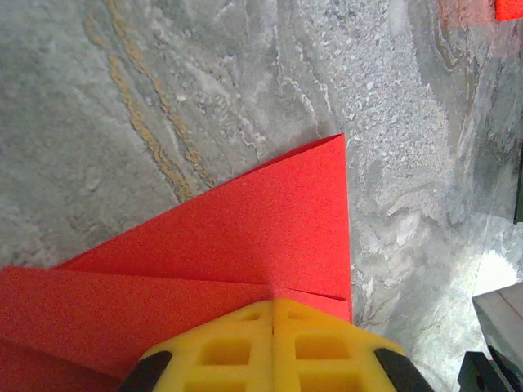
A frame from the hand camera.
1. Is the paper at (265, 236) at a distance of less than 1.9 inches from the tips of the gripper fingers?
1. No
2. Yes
2
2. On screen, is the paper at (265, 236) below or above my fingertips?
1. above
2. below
1
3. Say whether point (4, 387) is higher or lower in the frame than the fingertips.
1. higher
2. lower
2
